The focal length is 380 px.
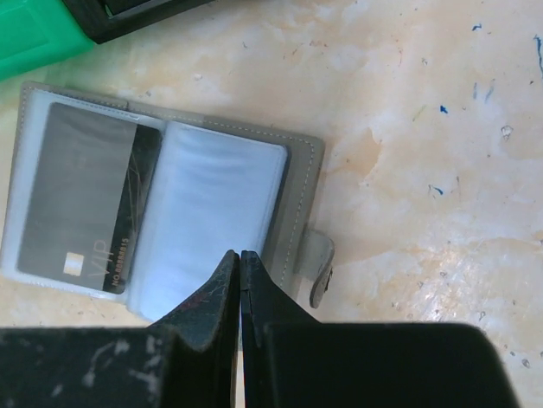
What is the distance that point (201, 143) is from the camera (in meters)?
0.168

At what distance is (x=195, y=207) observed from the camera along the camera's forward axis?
16.9 centimetres

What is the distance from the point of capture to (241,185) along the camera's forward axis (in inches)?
6.53

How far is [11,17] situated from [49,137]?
53 mm

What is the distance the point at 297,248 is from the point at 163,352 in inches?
5.58

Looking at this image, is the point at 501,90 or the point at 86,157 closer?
the point at 501,90

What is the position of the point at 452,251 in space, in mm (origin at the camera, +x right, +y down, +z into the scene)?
(76, 20, 161)

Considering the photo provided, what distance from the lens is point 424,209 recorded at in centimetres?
16.3

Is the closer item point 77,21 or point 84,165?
point 77,21

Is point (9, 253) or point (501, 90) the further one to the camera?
point (9, 253)

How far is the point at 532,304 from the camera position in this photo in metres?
0.155

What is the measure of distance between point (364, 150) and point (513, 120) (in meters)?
0.059

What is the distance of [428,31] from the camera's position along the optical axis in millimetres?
163

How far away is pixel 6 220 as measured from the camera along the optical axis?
7.18 inches

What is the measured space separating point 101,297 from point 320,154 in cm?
13.0

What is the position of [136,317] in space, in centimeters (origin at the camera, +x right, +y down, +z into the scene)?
(-7.2, 6.0, 19.4)

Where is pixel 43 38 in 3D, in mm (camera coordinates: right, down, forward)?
(-102, -74, 162)

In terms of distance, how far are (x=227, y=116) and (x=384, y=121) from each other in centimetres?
7.3

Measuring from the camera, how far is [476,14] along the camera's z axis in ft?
0.522

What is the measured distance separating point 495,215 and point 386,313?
0.061m

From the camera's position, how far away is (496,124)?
158 millimetres
